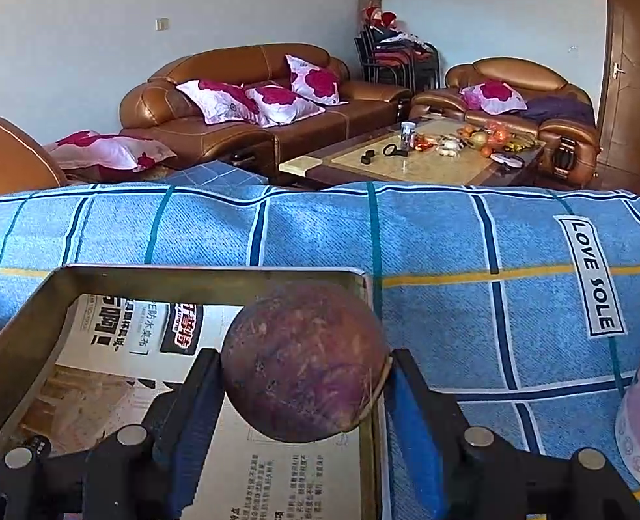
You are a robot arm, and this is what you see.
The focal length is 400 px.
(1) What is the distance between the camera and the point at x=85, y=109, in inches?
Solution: Approximately 79.2 in.
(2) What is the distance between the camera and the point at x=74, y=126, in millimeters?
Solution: Maybe 1991 mm.
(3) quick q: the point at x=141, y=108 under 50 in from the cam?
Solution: no
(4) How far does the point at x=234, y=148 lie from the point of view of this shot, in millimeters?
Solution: Roughly 1882 mm from the viewpoint.
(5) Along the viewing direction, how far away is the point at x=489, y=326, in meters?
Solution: That's 0.231 m.
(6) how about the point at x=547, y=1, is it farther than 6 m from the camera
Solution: no
